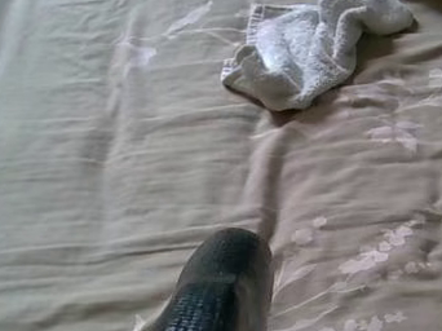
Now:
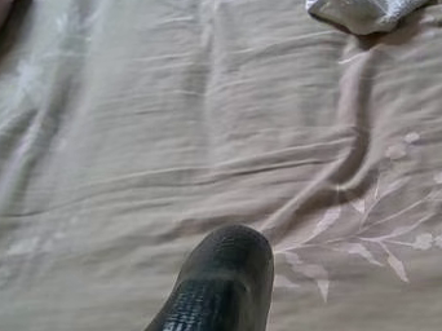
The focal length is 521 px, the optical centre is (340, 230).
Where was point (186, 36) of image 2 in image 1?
[91, 99]
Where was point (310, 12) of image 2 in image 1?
[225, 83]
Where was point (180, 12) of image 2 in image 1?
[87, 73]
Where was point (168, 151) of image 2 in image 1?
[56, 225]
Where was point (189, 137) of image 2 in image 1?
[81, 210]
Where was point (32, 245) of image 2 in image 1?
out of view
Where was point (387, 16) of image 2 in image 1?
[301, 94]
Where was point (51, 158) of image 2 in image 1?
out of view
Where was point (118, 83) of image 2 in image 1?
[8, 145]
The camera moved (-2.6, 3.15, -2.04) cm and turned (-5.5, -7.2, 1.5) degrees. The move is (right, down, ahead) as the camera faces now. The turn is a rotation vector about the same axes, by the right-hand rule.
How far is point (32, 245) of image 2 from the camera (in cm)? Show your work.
Same point in image 1: out of view, so can't triangulate
Depth by eye: about 46.8 cm
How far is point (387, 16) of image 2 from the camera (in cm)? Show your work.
Same point in image 1: (301, 94)
Lens distortion: small
With the camera's turn undone = (301, 94) rotated by (5.5, 7.2, -1.5) degrees = (362, 40)
Shift in x = 362 - 387 = -25 px
Pixels from centre = 362 - 340 = 22 px
Depth = (focal length * move right - pixels from centre * move ahead) / shift = (521 * (-2.6) - 22 * (-2.04)) / (-25) = (-1354.6 - (-44.88)) / (-25) = -1309.72 / (-25) = 52.4 cm
